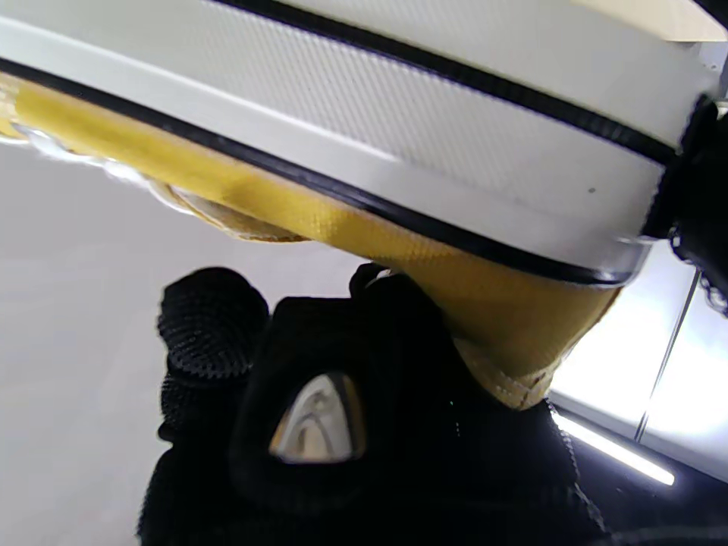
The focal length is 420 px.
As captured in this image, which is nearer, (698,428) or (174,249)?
(174,249)

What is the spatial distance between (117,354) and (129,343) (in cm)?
1.5

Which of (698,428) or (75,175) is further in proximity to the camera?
(698,428)

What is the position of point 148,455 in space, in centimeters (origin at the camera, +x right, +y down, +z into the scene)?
(-24.6, 20.8, 48.2)

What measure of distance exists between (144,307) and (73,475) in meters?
0.18

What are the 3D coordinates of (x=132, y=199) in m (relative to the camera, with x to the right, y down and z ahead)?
(-0.222, -0.070, 0.403)

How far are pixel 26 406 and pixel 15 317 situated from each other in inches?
3.49

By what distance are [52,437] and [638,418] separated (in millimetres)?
3770

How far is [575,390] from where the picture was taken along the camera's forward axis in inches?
132.02

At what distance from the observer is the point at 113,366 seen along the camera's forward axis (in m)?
0.43

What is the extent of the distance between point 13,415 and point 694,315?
368.1cm

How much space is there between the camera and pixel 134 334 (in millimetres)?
438

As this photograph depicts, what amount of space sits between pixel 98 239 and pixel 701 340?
3676mm

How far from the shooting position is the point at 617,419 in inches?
126.32

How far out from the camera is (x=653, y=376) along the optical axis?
10.026ft

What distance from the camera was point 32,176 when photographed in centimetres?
34.6

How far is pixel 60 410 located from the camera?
1.337 feet

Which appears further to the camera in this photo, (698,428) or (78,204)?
(698,428)

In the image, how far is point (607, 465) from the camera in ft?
9.45

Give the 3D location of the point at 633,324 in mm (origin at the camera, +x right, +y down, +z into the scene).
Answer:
(2068, 398, 3101)

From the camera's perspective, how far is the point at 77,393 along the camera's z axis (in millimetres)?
414
